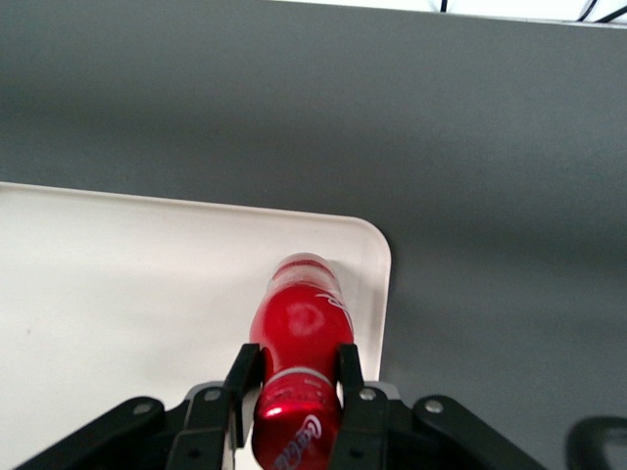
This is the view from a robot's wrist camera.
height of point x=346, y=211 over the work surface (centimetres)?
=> 0.0 centimetres.
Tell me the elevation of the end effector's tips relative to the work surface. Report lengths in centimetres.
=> 16.3 centimetres.
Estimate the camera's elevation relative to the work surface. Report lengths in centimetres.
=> 31.9 centimetres.
